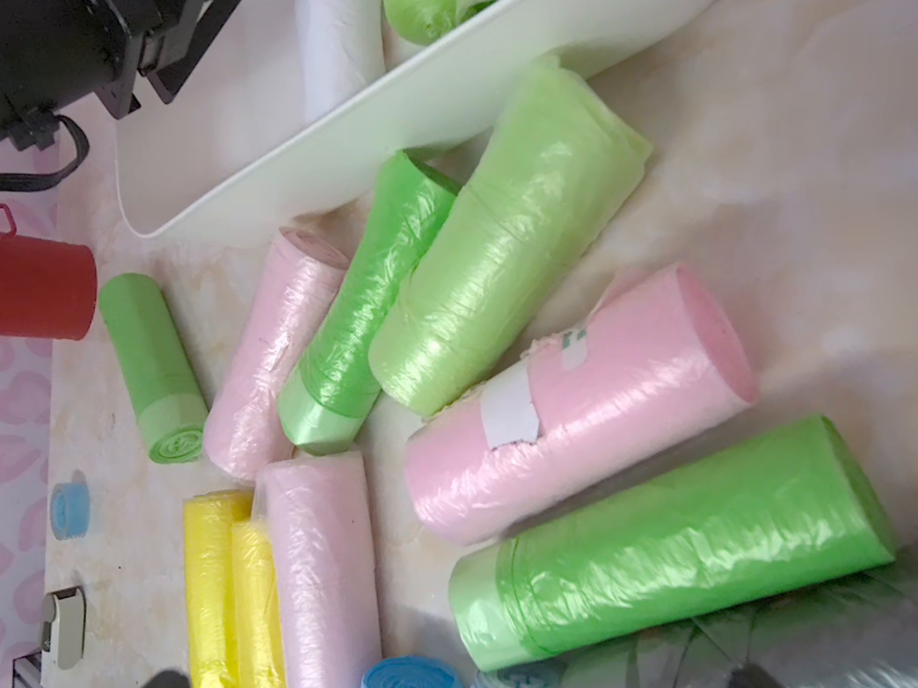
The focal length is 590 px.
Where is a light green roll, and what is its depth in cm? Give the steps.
Position in the image: (563, 161)
Opposite edges: (418, 412), (598, 98)
Apparent size = √((598 − 418)² + (412 − 98)²) = 362 px
True size ≈ 13.2 cm
Depth = focal length × true size ÷ apparent size = 590 × 13.2 ÷ 362 = 21.5 cm
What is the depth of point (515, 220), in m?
0.217
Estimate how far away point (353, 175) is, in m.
0.288
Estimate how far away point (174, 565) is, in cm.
46.5
